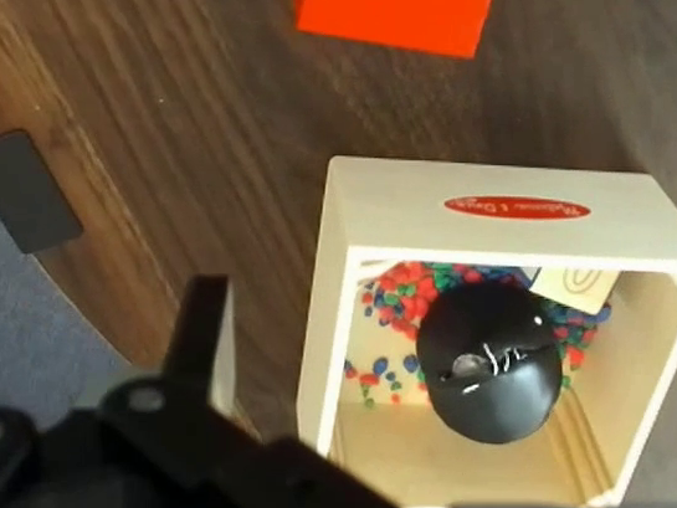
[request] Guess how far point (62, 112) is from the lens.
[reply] About 32.4 cm
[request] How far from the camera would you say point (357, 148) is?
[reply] About 34.6 cm
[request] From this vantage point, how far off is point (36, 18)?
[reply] About 30.3 cm
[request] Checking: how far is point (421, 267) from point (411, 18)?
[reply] About 12.1 cm
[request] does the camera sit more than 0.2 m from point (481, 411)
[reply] Yes
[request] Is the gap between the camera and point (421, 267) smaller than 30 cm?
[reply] No
